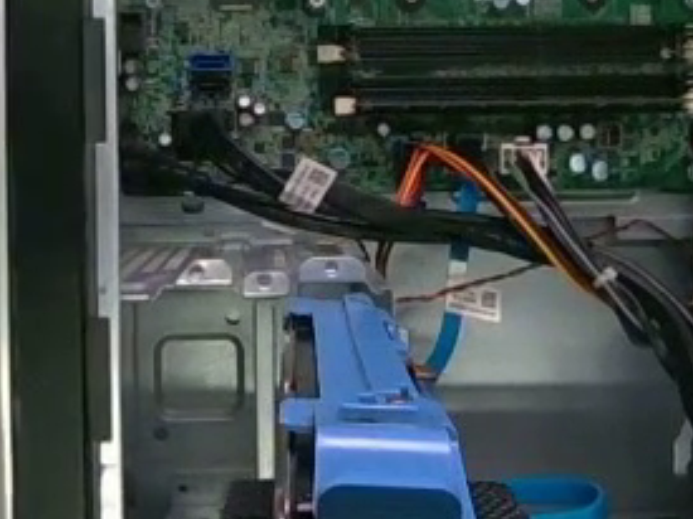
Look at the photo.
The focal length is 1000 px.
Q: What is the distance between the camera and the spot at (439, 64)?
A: Roughly 15.8 inches from the viewpoint.
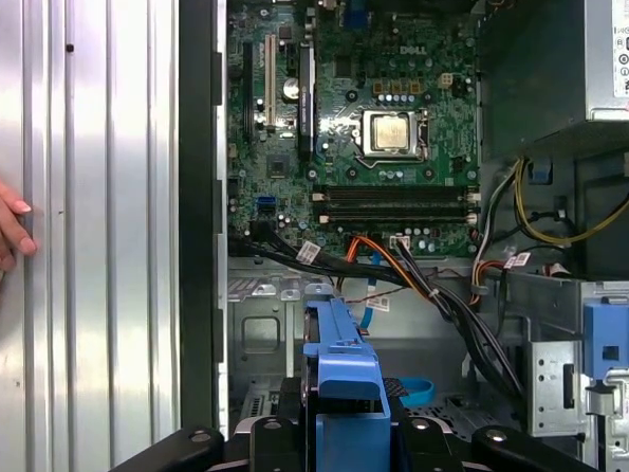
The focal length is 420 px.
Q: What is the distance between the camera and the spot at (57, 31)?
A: Roughly 16.2 inches from the viewpoint.
